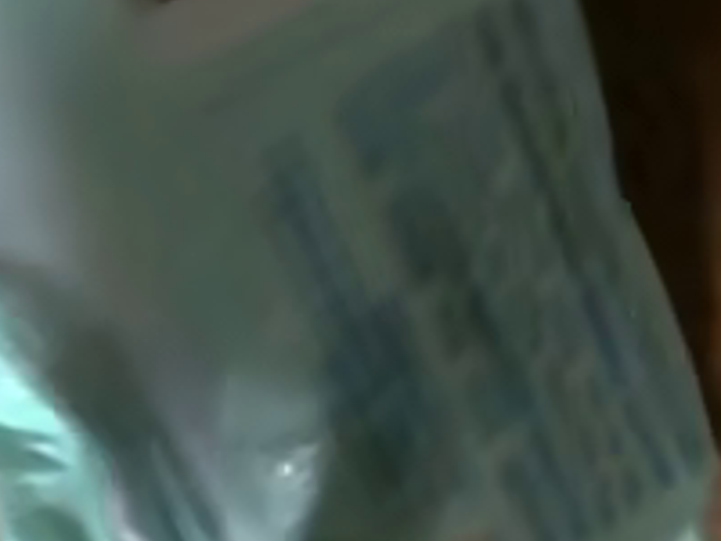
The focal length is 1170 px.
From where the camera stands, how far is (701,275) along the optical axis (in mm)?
115

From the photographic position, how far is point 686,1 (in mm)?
104

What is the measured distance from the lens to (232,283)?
0.249 ft

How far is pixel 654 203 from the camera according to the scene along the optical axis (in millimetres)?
112

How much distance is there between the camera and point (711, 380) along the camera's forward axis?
120 mm

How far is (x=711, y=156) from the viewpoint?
4.35 inches

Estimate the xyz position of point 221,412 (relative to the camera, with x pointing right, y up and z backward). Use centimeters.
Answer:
(-0.9, -1.0, -7.8)

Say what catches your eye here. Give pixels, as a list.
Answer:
- mint-green packet (221,167)

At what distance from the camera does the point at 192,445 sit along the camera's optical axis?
0.257ft

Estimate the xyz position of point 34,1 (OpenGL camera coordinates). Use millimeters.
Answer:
(-19, 16, -68)

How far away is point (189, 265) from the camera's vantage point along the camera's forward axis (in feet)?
0.24
